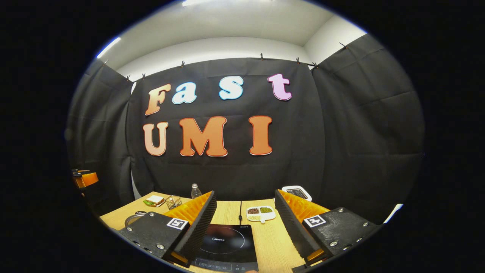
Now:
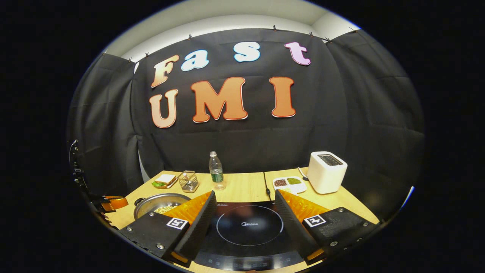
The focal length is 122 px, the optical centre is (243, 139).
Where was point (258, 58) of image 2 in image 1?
[240, 96]
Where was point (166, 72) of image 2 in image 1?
[158, 102]
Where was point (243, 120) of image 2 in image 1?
[224, 157]
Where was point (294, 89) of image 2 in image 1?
[272, 127]
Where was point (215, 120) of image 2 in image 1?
[199, 155]
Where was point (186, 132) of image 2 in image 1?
[174, 162]
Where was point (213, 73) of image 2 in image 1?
[200, 110]
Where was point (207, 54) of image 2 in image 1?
[196, 88]
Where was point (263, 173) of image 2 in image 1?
[240, 202]
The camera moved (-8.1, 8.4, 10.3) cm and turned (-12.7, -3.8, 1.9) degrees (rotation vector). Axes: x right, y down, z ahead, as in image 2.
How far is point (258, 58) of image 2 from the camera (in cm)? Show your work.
In image 1: (240, 96)
Lens distortion: too large to triangulate
Estimated depth ≈ 64.9 cm
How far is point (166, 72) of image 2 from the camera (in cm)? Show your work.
In image 1: (158, 102)
Lens distortion: too large to triangulate
Estimated depth ≈ 67.5 cm
